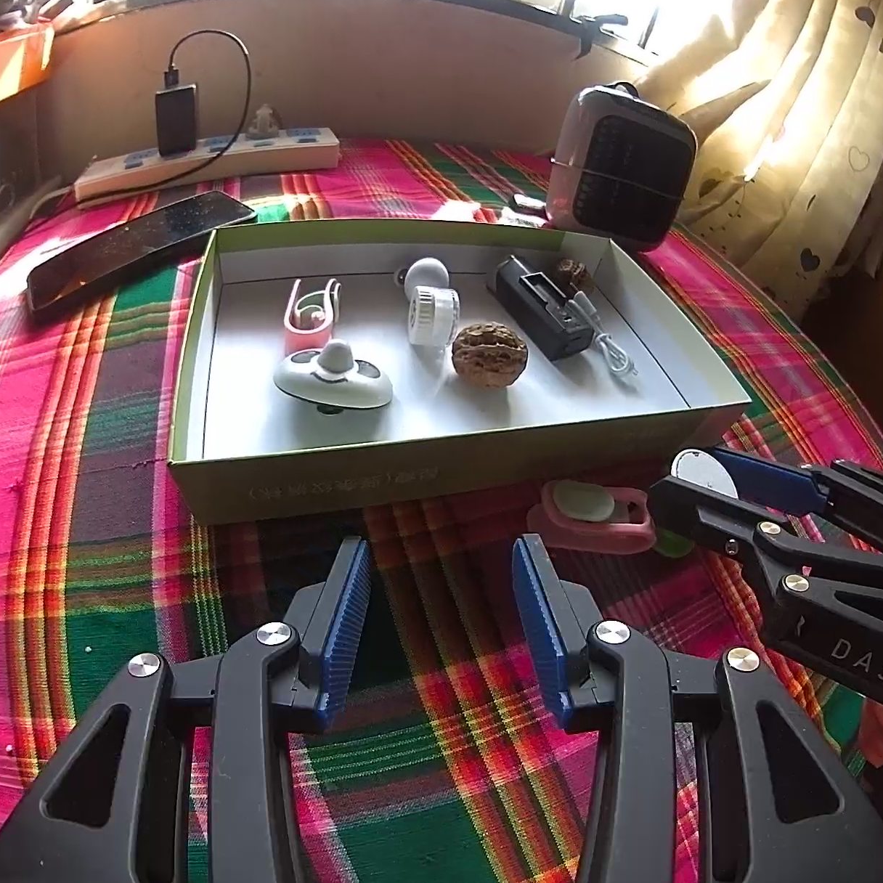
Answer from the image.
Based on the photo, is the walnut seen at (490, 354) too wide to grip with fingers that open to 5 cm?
no
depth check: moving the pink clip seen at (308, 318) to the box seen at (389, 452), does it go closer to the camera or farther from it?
closer
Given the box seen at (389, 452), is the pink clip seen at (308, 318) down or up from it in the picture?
up
